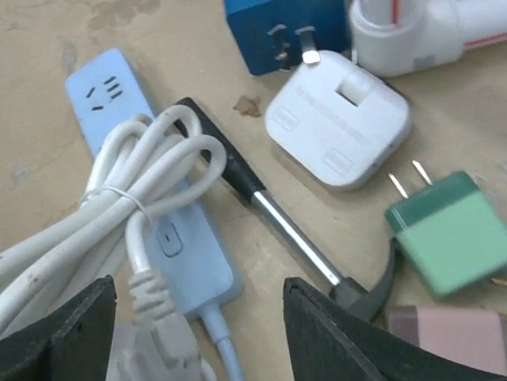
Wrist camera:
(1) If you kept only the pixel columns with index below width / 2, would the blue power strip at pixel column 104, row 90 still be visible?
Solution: yes
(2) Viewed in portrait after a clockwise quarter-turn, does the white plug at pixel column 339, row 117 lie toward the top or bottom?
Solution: bottom
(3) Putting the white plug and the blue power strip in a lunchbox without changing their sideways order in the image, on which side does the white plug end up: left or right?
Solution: right
